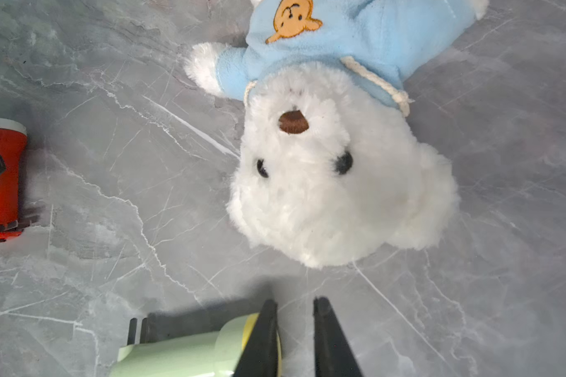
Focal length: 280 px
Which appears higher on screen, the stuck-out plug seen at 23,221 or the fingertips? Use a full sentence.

In the picture, the stuck-out plug seen at 23,221 appears higher than the fingertips.

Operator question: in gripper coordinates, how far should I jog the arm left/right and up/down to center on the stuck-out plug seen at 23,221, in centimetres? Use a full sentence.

The sideways and vertical offset from the gripper's axis to the stuck-out plug seen at 23,221 is 27.9cm left and 10.0cm down.

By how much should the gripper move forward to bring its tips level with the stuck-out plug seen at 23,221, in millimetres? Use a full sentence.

Projected onto the approach axis, the distance from the fingertips to the stuck-out plug seen at 23,221 comes to 167mm.

